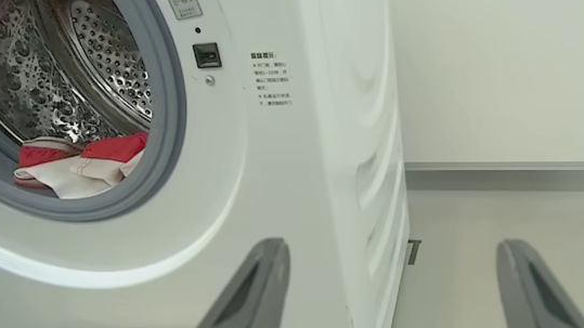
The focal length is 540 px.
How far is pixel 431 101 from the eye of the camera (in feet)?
3.49

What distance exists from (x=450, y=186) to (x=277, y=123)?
80.6 centimetres

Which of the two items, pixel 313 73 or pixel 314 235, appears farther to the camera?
pixel 314 235

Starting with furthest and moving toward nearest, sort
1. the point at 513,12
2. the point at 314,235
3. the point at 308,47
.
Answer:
the point at 513,12 → the point at 314,235 → the point at 308,47

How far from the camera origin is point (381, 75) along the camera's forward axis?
0.76m

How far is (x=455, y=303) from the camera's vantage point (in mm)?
815

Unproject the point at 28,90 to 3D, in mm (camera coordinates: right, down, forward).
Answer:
(-325, -88, 727)

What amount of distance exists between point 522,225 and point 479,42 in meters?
0.35

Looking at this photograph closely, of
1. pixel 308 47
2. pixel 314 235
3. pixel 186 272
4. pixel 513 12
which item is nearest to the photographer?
pixel 308 47

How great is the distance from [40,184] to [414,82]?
2.264 ft

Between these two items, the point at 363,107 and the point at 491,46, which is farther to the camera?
the point at 491,46

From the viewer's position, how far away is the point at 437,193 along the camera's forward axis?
1170 mm

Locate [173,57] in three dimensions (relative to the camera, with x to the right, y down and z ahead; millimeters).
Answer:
(-103, -91, 504)

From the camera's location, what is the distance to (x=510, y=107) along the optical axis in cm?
102.1

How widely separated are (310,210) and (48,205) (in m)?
0.30

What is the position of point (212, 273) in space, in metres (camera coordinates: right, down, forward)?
(-0.086, 0.114, 0.566)

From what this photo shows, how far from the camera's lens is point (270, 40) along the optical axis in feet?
1.48

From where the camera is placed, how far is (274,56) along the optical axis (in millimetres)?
456

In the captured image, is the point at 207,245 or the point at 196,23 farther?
the point at 207,245

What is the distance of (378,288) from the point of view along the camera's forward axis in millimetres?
682

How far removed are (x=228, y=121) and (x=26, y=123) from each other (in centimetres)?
34.5

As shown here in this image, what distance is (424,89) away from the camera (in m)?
1.06

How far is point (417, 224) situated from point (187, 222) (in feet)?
2.00
